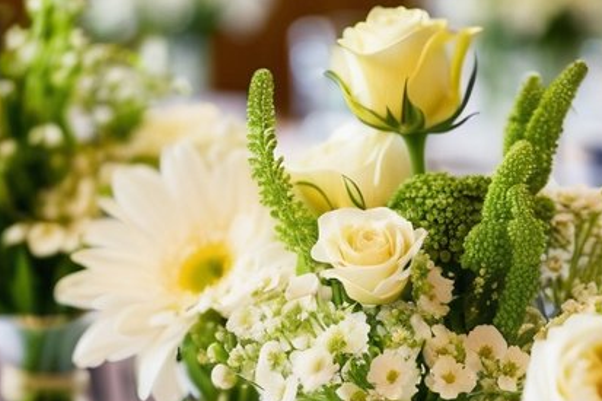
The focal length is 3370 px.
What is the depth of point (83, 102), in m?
1.460
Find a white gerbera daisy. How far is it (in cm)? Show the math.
Location: (171, 260)
Endpoints: (95, 365), (241, 153)
Size in the image = sqrt((241 - 95)^2 + (365 - 153)^2) = 257 px
Physical size: about 9.7 cm
Distance from the camera = focal length * physical size / size in the image = 3370 * 9.7 / 257 = 127.2 cm
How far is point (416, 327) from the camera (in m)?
1.117
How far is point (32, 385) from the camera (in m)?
1.480
